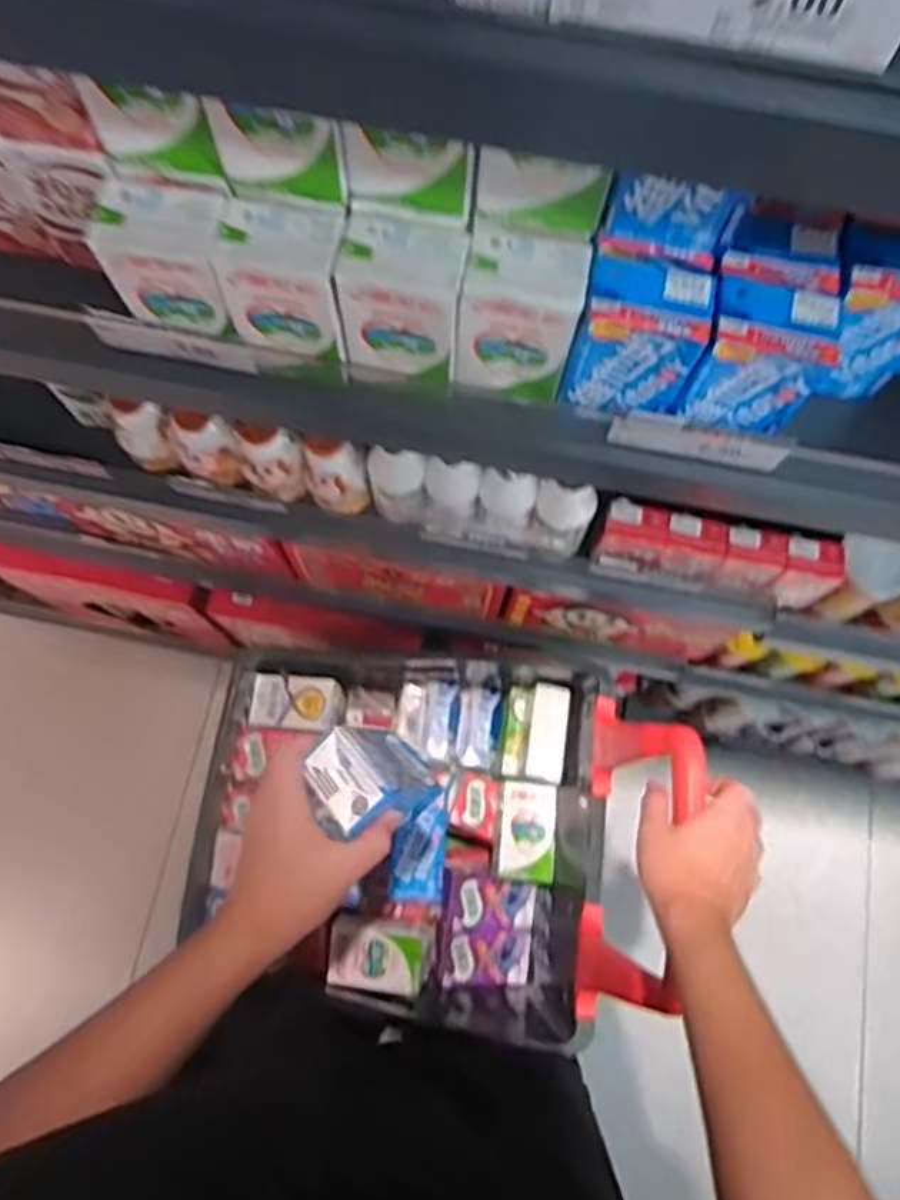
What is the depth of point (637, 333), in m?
0.441
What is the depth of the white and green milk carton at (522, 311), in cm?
47.2
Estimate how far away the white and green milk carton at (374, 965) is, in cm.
98.5
